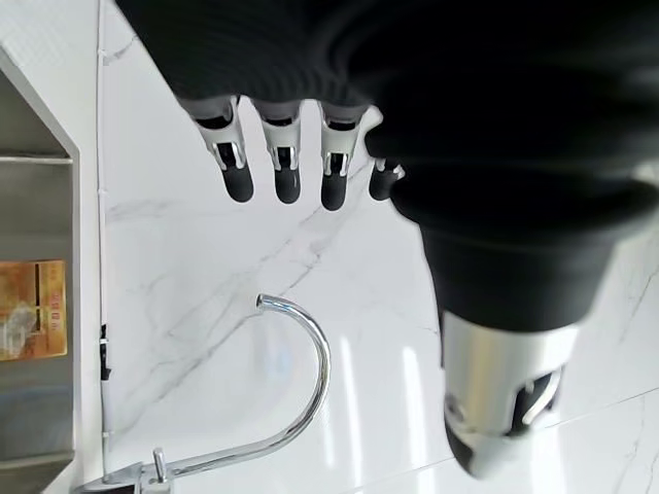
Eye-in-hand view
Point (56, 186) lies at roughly 39 cm from the camera.
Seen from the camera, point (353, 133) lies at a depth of 14 cm.
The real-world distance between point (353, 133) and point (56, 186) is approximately 43 cm.
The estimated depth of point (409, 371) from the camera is 63 cm.
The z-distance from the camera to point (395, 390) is 62 cm.
